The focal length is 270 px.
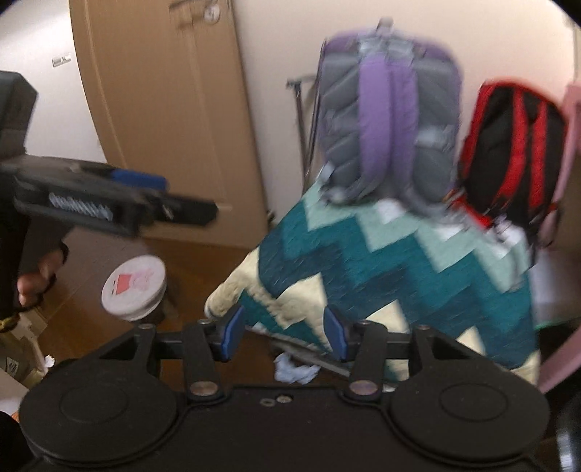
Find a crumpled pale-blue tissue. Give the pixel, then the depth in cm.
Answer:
(295, 370), 69.5 cm

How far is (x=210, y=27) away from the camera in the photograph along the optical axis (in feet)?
1.880

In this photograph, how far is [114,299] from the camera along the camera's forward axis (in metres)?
0.771

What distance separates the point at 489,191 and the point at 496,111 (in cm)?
19.2

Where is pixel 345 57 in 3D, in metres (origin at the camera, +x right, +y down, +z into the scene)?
(0.114, -0.368, 0.423)

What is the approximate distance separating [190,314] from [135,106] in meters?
0.806

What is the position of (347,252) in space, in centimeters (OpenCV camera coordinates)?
(11.9, 1.0, 52.4)

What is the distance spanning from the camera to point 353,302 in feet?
1.414

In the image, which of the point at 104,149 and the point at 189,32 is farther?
the point at 104,149

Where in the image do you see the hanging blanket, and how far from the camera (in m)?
(380, 261), 0.493 m

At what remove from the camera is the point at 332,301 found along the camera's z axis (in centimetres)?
43.8

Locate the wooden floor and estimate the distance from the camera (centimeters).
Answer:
(203, 261), 111.9 centimeters

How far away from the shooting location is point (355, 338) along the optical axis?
93mm

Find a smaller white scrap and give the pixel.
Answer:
(48,362)

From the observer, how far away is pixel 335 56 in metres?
0.435

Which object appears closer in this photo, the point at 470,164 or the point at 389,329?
the point at 389,329

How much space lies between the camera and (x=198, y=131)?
833 mm

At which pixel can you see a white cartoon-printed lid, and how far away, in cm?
(133, 287), 80.5 cm

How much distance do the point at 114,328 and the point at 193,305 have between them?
360 millimetres

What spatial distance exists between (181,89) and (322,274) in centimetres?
74.2

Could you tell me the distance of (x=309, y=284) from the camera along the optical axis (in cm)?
47.0
